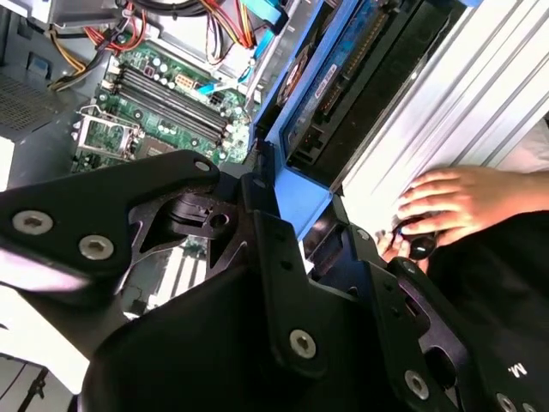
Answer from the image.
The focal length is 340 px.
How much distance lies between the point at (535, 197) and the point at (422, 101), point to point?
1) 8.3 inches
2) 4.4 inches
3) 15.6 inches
1
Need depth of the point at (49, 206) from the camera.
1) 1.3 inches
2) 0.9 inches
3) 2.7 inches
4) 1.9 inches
3
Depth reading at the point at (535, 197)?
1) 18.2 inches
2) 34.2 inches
1
